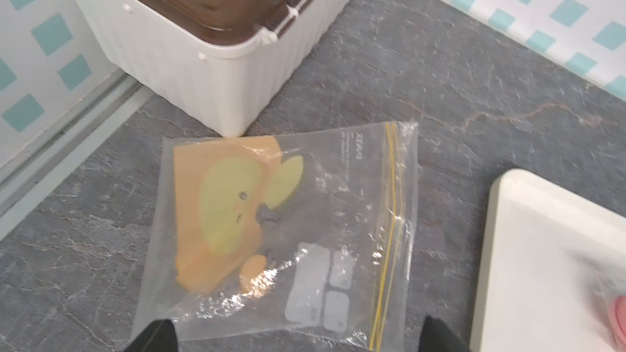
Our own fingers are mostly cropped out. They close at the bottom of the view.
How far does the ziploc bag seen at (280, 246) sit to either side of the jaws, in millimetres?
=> left: 11 mm
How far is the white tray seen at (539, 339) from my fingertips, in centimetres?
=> approximately 29.1 cm
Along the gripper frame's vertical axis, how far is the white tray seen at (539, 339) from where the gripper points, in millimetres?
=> down: 170 mm
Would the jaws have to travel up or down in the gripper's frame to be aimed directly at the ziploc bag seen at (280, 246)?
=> down
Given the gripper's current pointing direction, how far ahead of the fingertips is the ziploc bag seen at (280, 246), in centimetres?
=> approximately 15.8 cm
